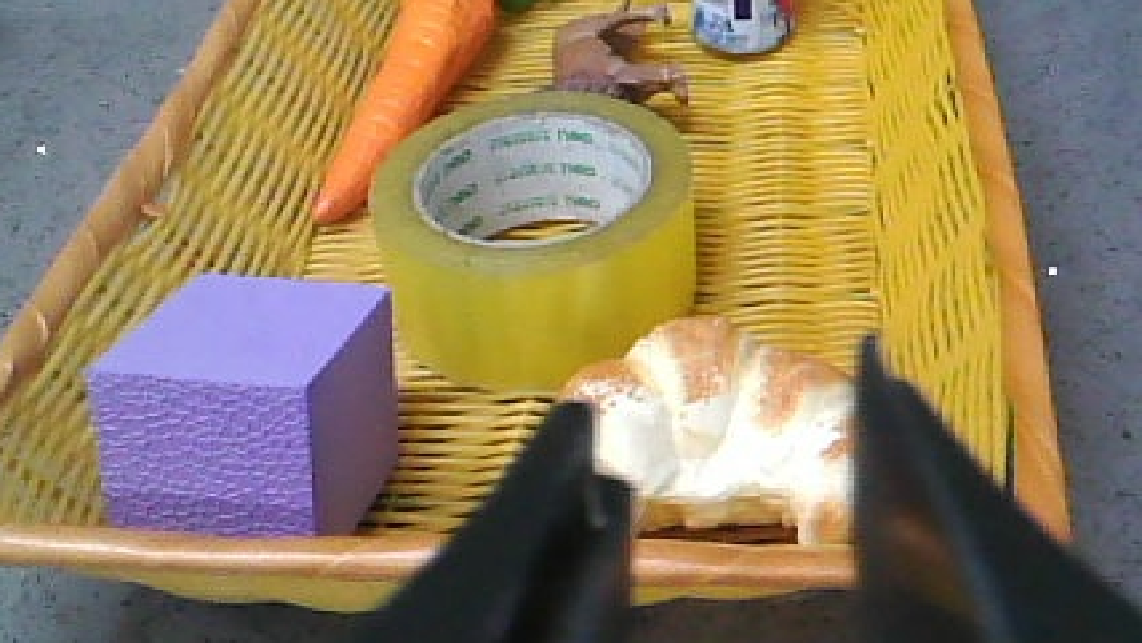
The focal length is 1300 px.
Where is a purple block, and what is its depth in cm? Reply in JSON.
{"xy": [238, 401], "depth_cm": 33.2}
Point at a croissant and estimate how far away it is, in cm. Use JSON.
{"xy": [713, 428], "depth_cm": 35.8}
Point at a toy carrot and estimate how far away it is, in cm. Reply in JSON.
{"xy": [420, 68], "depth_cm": 54.1}
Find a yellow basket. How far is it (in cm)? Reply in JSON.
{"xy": [972, 134], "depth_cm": 44.3}
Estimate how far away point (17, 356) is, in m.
0.361
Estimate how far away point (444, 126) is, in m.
0.475
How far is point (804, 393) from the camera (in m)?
0.361
